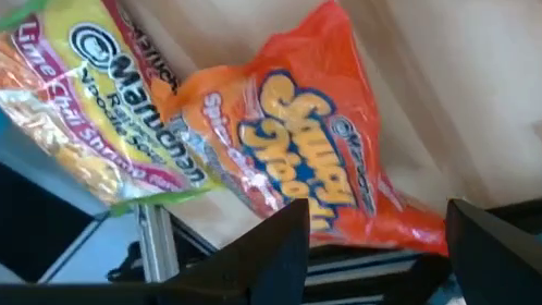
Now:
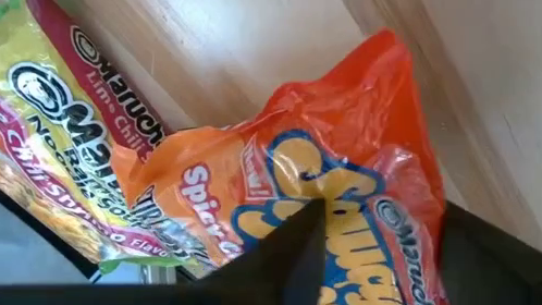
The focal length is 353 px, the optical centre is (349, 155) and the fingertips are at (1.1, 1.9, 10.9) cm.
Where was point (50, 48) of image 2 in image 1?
[105, 12]
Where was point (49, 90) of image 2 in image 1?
[103, 45]
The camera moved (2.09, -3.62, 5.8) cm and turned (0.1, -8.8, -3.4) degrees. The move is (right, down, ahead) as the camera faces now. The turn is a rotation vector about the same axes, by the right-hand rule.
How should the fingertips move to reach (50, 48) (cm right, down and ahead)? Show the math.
Same point in image 1: (105, 12)
Lens distortion: small
With the camera's turn undone = (105, 12) rotated by (-0.1, 8.8, 3.4) degrees = (186, 13)
Parallax in x = 186 - 50 = 136 px
Pixels from centre = 186 - 349 = -163 px
Depth = (focal length * move right - pixels from centre * move ahead) / parallax = (353 * 2.09 - (-163) * 5.8) / 136 = (737.77 - (-945.4)) / 136 = 1683.17 / 136 = 12.4 cm
Right of the camera ≈ -10.7 cm
Down from the camera ≈ -3.8 cm
Offset = (right, down, depth) - fingertips = (-10.7, -3.8, 12.4) - (1.1, 1.9, 10.9) = (-11.8, -5.7, 1.5) cm
Between the fingers? no
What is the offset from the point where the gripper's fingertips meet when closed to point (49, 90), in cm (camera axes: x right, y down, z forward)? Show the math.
Same point in image 1: (103, 45)
Lens distortion: small
With the camera's turn undone = (103, 45) rotated by (-0.1, 8.8, 3.4) degrees = (182, 43)
Parallax in x = 182 - 49 = 133 px
Pixels from centre = 182 - 349 = -167 px
Depth = (focal length * move right - pixels from centre * move ahead) / parallax = (353 * 2.09 - (-167) * 5.8) / 133 = (737.77 - (-968.6)) / 133 = 1706.37 / 133 = 12.8 cm
Right of the camera ≈ -11.1 cm
Down from the camera ≈ -2.4 cm
Offset = (right, down, depth) - fingertips = (-11.1, -2.4, 12.8) - (1.1, 1.9, 10.9) = (-12.2, -4.3, 1.9) cm
Between the fingers? no
